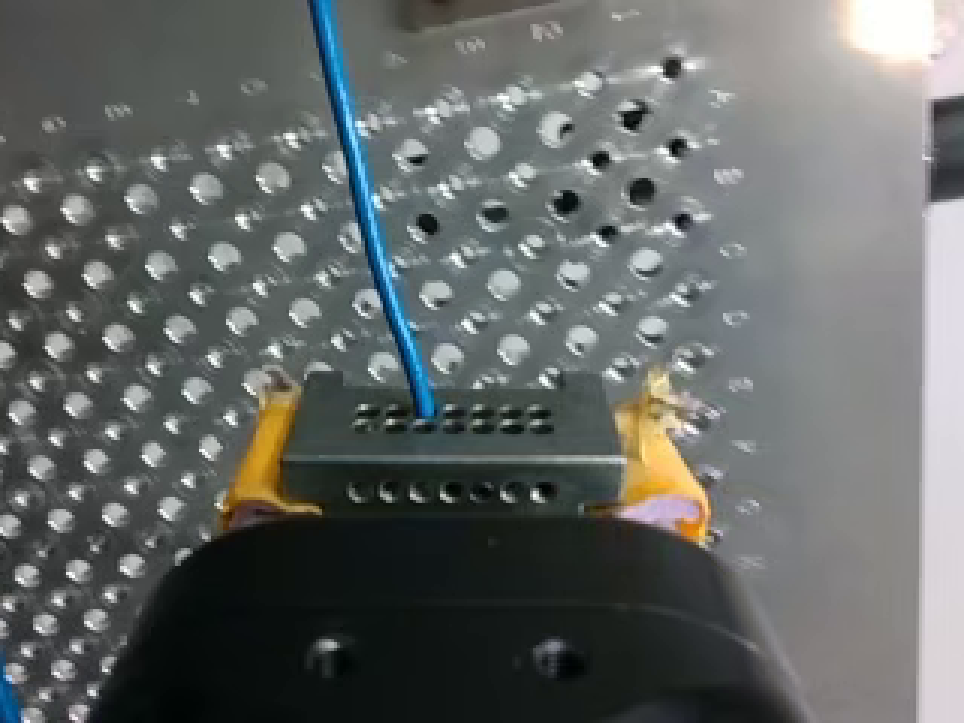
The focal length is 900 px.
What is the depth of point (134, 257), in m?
0.270
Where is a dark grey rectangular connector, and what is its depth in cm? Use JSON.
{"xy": [516, 450], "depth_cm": 11.4}
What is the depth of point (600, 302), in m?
0.258
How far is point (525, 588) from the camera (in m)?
0.078
